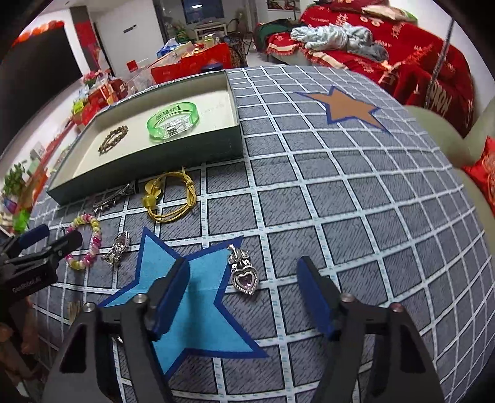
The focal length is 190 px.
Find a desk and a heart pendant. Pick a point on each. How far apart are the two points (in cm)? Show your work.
Desk: pixel (340, 192), depth ≈ 15.1 cm
Heart pendant: pixel (244, 276), depth ≈ 12.1 cm
Gap across the image ≈ 10.3 cm
Depth gap = 15.1 - 12.1 = 3.0 cm
Total distance = √(gap across the image² + depth gap²) = √(10.3² + 3.0²) = 10.7 cm
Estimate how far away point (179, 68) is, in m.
0.544
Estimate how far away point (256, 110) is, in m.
0.235
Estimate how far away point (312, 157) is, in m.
0.176
